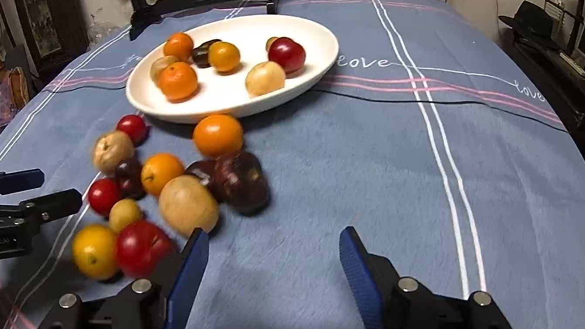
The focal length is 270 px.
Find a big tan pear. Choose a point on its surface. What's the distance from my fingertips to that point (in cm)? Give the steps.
Where the fingertips would meet: pixel (277, 239), depth: about 12.9 cm
Big tan pear: pixel (188, 205), depth: about 15.0 cm
Forward = object depth - fingertip depth = 15.0 - 12.9 = 2.1 cm
Right of the fingertips: about -5.2 cm
Down from the fingertips: about -1.3 cm
Total distance = sqrt(forward^2 + right^2 + down^2) = sqrt(2.1^2 + (-5.2)^2 + (-1.3)^2) = 5.8 cm
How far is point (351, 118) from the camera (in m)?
0.233
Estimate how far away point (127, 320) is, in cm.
5.6
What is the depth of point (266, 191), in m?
0.173
